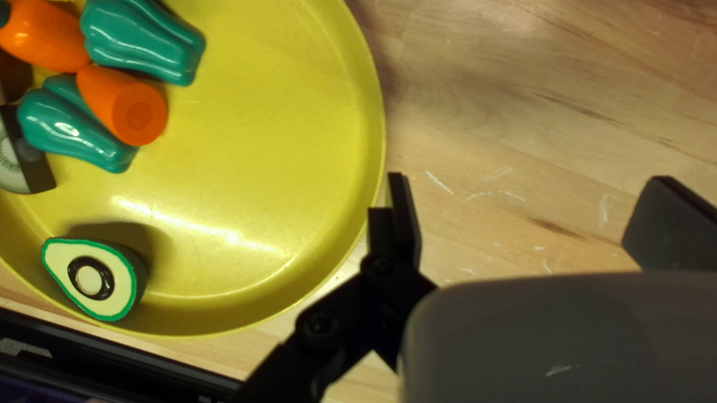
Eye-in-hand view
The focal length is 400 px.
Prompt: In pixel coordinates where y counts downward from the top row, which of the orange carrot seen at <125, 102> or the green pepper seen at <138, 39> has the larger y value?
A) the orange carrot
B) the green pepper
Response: A)

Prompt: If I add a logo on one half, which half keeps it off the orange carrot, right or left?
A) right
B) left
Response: A)

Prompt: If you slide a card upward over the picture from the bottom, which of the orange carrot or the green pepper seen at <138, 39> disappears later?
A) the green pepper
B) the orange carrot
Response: A)

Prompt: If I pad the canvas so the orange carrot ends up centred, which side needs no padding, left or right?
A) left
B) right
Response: B)

